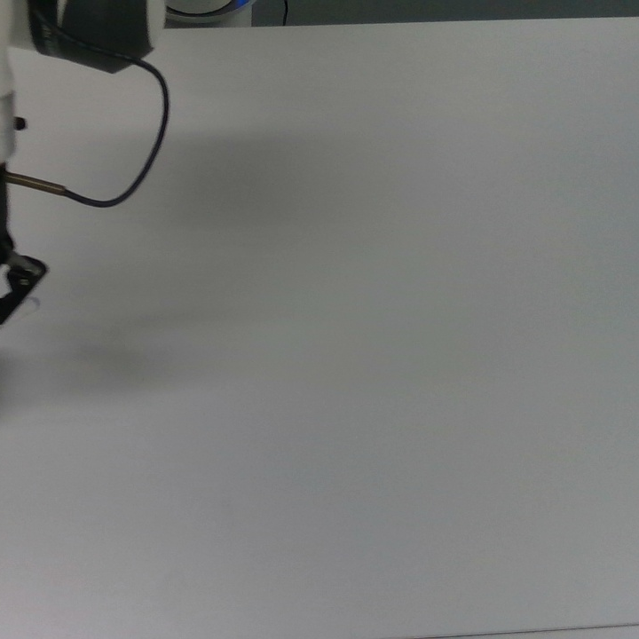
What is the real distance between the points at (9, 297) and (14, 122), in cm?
13.5
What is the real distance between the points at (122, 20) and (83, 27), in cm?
2.8
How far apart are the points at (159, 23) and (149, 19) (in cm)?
1.3
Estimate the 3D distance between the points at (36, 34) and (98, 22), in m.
0.050
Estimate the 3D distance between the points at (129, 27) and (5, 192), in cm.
14.8
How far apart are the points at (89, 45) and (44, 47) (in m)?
0.040
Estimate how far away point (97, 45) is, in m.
0.554
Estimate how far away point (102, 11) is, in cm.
53.5
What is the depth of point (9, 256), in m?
0.599
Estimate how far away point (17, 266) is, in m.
0.601
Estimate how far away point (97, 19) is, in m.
0.540
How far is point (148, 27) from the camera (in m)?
0.559
